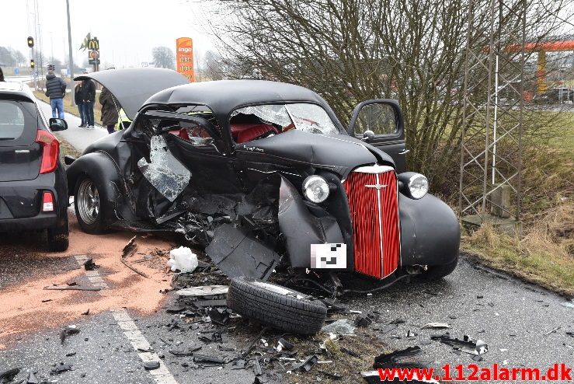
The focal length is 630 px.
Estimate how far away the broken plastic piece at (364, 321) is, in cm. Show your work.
Edges: (354, 321), (372, 321)
Actual span ≈ 14.4 cm
Span in the image = 372 − 354 = 18 px
Depth = focal length × actual span ÷ span in the image = 630 × 14.4 ÷ 18 = 504.0 cm
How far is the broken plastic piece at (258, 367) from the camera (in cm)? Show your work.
Edges: (255, 356), (259, 376)
Actual span ≈ 13.1 cm
Span in the image = √((259 − 255)² + (376 − 356)²) = 20 px
Depth = focal length × actual span ÷ span in the image = 630 × 13.1 ÷ 20 = 412.6 cm
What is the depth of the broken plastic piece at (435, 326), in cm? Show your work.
Edges: (422, 326), (450, 326)
Actual span ≈ 22.8 cm
Span in the image = 450 − 422 = 28 px
Depth = focal length × actual span ÷ span in the image = 630 × 22.8 ÷ 28 = 513.0 cm
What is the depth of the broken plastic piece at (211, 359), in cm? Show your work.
Edges: (193, 358), (225, 360)
Actual span ≈ 21.8 cm
Span in the image = √((225 − 193)² + (360 − 358)²) = 32 px
Depth = focal length × actual span ÷ span in the image = 630 × 21.8 ÷ 32 = 429.2 cm
